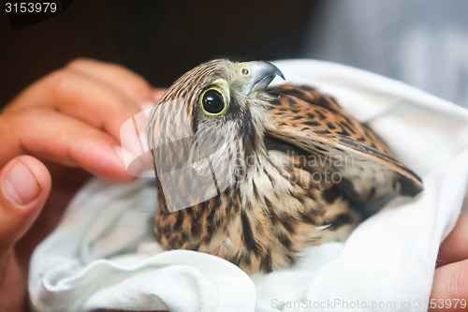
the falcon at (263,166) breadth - 8 centimetres
